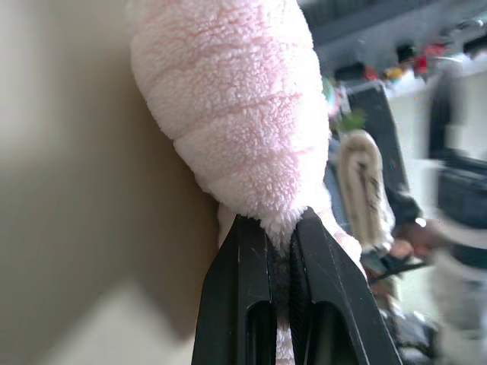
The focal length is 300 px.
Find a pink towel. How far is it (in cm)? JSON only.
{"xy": [227, 68], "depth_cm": 6.3}
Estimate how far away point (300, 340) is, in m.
0.067
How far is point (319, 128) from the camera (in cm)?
7.4
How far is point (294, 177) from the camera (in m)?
0.069
